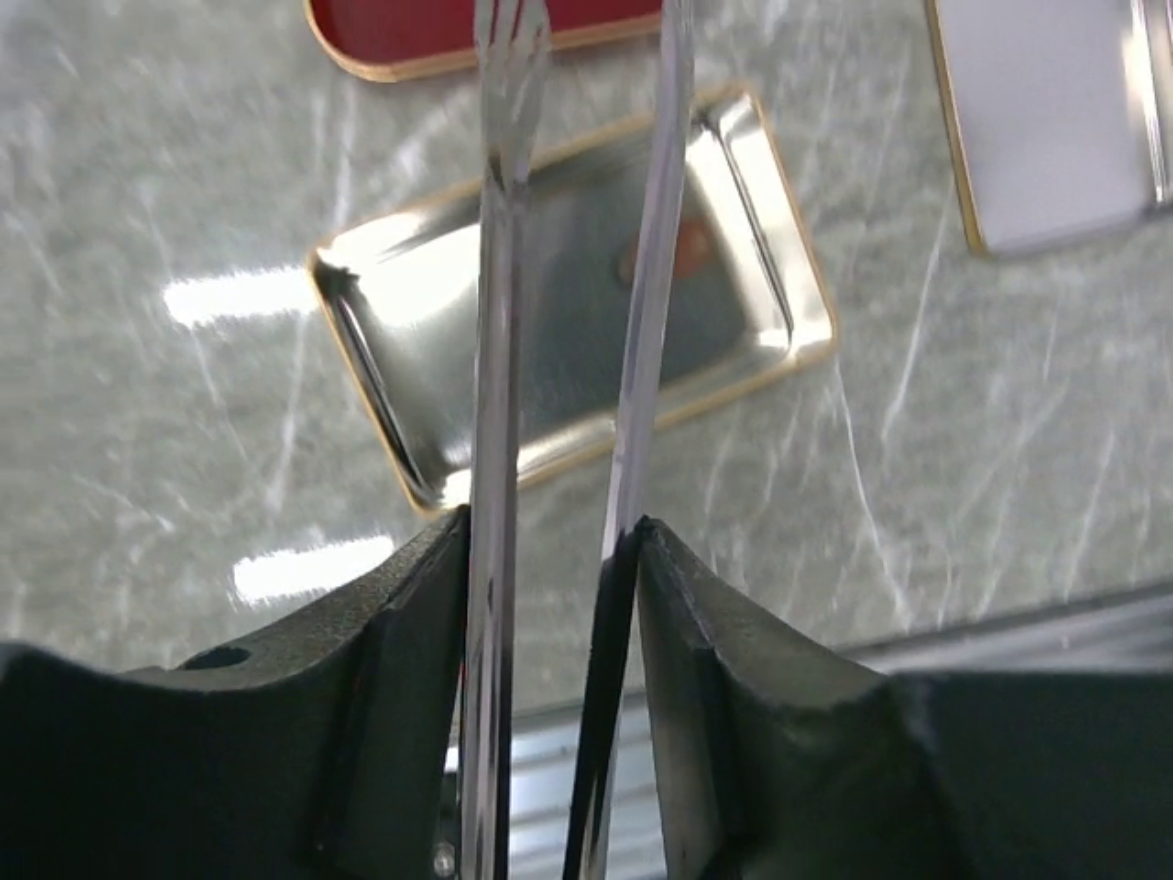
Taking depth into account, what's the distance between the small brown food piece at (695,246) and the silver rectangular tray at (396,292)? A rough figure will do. About 14 cm, straight-line.
